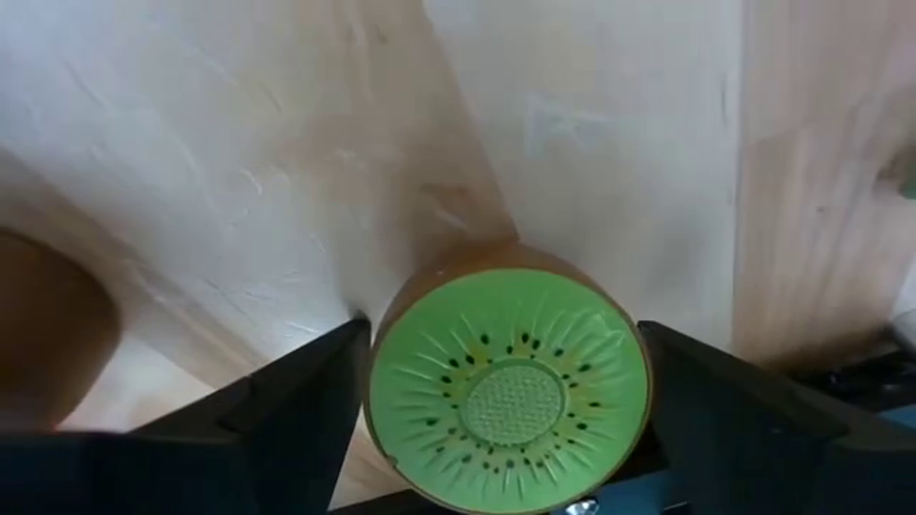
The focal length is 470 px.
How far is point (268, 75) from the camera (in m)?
0.070
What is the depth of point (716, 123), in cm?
8.3
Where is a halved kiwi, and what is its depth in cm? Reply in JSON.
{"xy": [510, 379], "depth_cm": 7.6}
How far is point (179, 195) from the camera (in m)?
0.081
